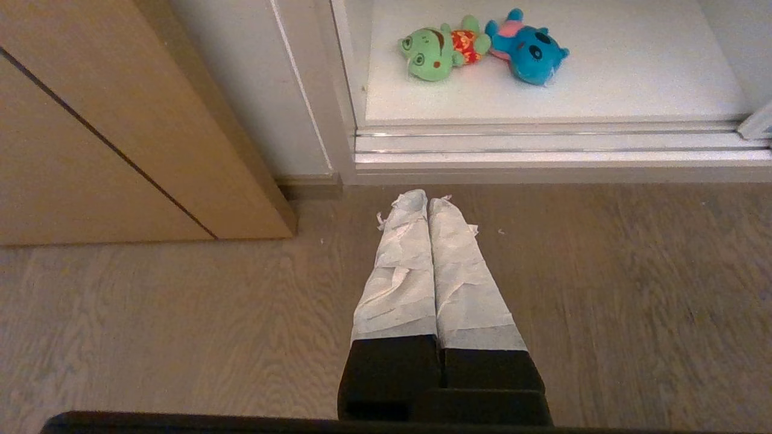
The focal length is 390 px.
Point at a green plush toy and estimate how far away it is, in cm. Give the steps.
Pixel: (443, 49)
Edge pixels: (409, 61), (487, 34)
Apparent size = √((487 − 409)² + (61 − 34)²) = 83 px
Actual size ≈ 16.9 cm
Depth = focal length × actual size ÷ apparent size = 390 × 16.9 ÷ 83 = 79.4 cm
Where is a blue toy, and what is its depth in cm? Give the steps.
Pixel: (523, 46)
Edge pixels: (502, 25), (554, 73)
Apparent size = √((554 − 502)² + (73 − 25)²) = 71 px
Actual size ≈ 15.0 cm
Depth = focal length × actual size ÷ apparent size = 390 × 15.0 ÷ 71 = 82.4 cm
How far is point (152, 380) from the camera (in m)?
0.705
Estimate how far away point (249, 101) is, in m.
0.595
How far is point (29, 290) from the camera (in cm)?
79.9
